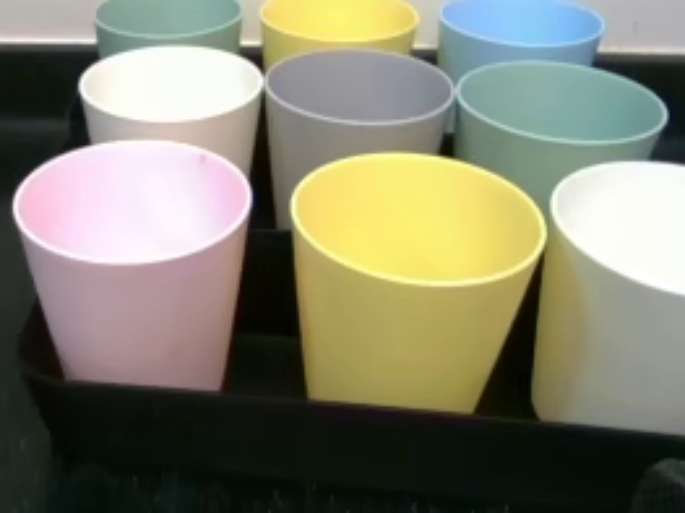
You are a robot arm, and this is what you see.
Between the surface at (230, 74) and the surface at (397, 188), the one that lies farther from the camera is the surface at (230, 74).
Between the surface at (506, 488) and the surface at (274, 334), the greater distance from the camera belongs to the surface at (274, 334).
Along the optical axis, the surface at (42, 108) is offset behind the surface at (371, 235) by 8 in.
The surface at (324, 404) sits 10 in from the camera.
